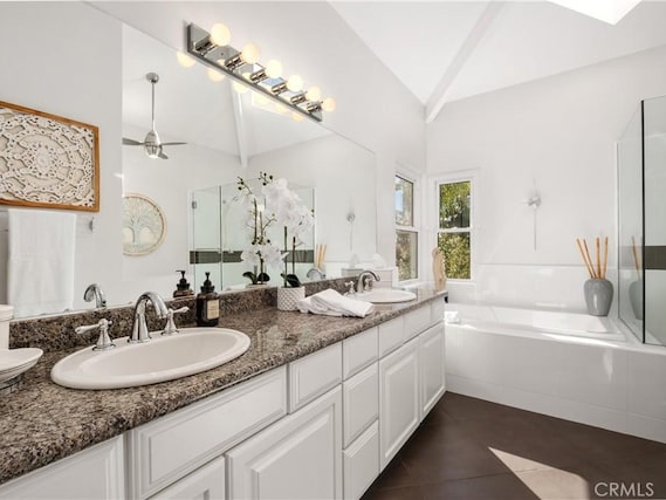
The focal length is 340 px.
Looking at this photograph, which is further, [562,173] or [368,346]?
[562,173]

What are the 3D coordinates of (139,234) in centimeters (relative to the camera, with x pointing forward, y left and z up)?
(122, 70, 5)

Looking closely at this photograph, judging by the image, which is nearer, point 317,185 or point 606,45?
point 317,185

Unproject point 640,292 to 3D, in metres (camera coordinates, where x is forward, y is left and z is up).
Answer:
(2.46, -2.17, -0.30)

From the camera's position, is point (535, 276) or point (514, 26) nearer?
point (514, 26)

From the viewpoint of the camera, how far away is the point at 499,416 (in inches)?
94.5

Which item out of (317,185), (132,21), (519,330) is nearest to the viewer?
(132,21)

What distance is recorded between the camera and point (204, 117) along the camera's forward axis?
1494 millimetres

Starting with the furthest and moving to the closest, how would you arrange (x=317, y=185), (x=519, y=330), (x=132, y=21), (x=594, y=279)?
1. (x=594, y=279)
2. (x=519, y=330)
3. (x=317, y=185)
4. (x=132, y=21)

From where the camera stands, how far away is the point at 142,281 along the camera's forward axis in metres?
1.22

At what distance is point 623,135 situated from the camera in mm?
3016

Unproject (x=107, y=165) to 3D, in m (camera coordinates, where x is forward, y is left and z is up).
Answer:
(1.13, 0.75, 0.28)

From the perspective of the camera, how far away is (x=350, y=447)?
4.42 feet

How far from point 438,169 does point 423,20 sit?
1.71 metres

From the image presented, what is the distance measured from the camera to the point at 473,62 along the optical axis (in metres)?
3.10

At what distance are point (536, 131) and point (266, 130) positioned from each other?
293 centimetres

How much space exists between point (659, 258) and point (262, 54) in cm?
285

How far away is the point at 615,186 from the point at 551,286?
40.3 inches

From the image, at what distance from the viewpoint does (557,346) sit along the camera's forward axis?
239 cm

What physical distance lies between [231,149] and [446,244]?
2.97m

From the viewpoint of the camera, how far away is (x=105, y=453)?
1.96 feet

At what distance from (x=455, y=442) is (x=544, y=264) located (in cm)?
212

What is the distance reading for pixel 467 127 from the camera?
3.80 metres
